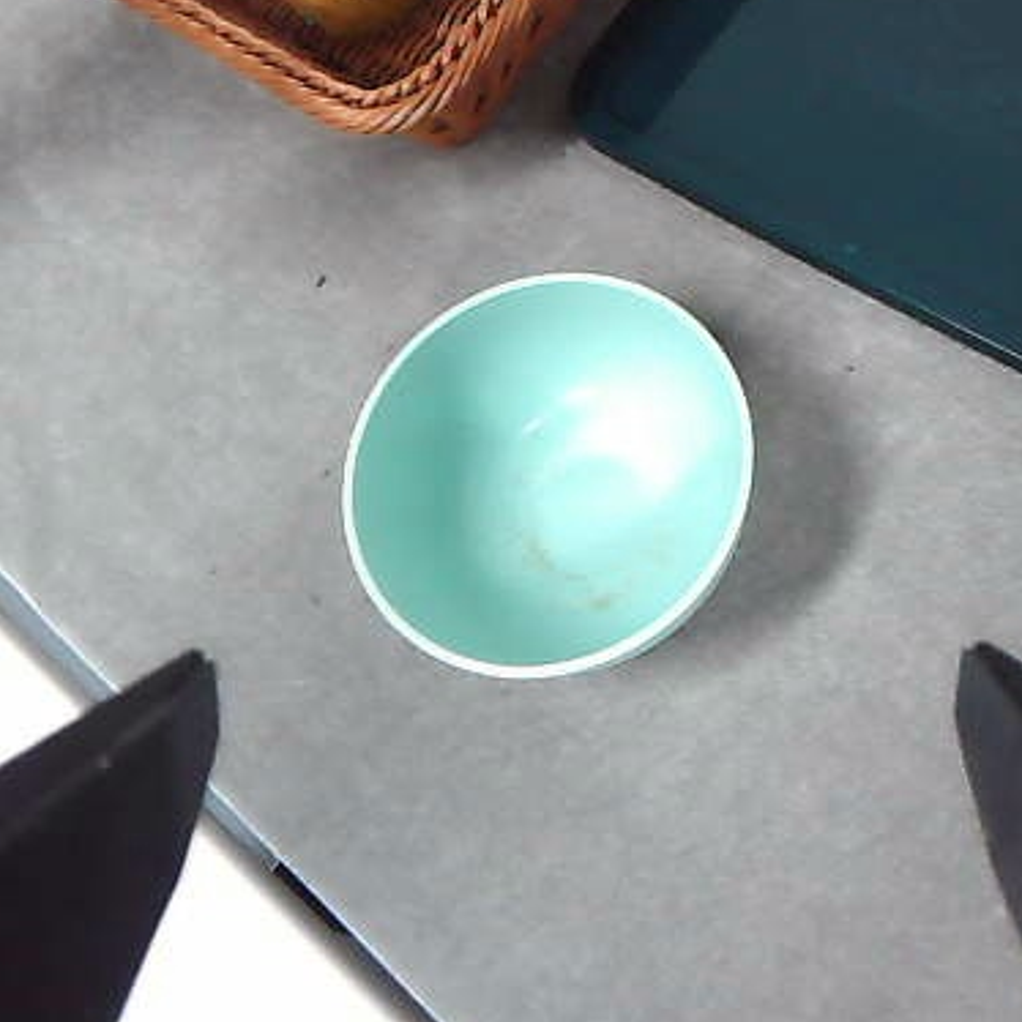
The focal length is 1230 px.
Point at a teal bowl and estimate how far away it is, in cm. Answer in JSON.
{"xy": [545, 471], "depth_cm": 40.3}
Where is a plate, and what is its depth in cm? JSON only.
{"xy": [1006, 97], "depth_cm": 41.0}
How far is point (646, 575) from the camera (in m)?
0.377
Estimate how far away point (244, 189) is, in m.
0.488
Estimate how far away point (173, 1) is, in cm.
44.9
